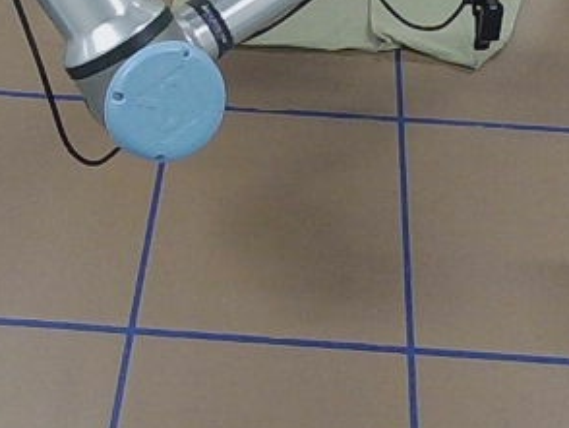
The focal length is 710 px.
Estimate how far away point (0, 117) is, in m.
1.239
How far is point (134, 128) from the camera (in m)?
0.652
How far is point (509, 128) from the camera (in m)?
1.225
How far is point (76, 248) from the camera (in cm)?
109.3
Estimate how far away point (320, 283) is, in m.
1.062
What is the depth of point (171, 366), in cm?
99.3
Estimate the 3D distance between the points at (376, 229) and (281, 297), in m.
0.186
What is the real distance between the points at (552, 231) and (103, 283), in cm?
69.4
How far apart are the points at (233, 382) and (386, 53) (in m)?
0.650
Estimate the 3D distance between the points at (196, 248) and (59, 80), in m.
0.427
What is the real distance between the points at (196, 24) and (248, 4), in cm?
6.8
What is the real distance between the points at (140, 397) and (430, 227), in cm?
49.9
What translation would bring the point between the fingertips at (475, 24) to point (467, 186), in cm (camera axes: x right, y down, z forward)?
1.5, 24.9, 9.4
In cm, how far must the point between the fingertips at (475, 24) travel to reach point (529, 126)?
26.8
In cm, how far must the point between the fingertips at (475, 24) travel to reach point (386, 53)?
27.0
